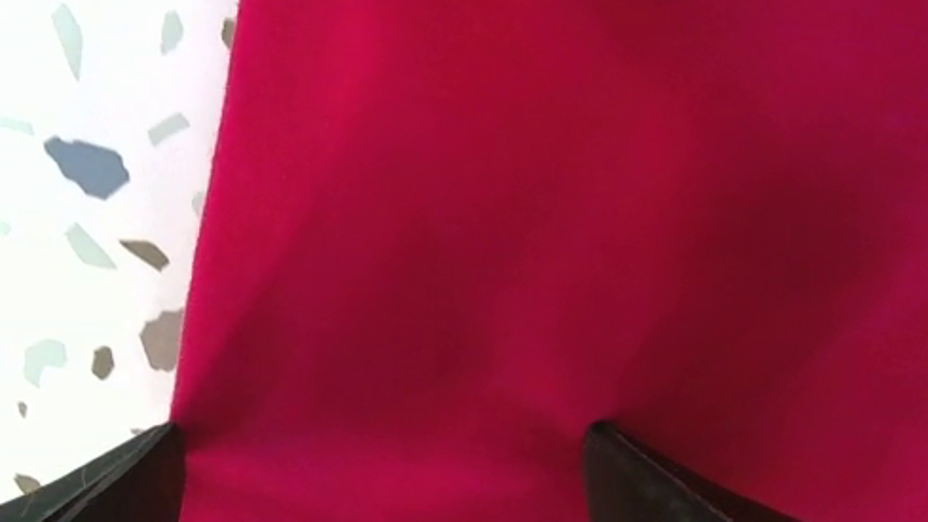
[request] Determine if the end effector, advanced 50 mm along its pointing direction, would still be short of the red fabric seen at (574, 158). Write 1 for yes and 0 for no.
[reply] 0
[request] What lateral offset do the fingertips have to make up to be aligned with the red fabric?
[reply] right by 33 mm
